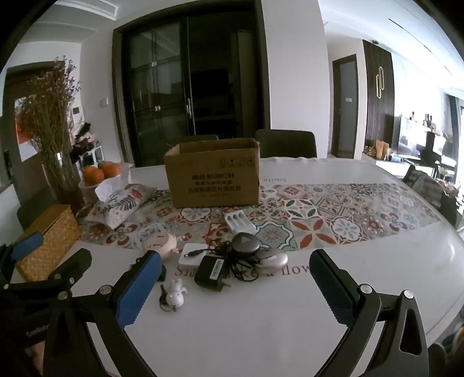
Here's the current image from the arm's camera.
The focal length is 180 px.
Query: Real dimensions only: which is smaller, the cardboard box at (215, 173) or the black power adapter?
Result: The black power adapter.
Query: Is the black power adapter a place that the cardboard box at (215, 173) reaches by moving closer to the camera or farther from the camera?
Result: Closer.
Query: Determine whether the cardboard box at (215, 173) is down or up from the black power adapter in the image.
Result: Up.
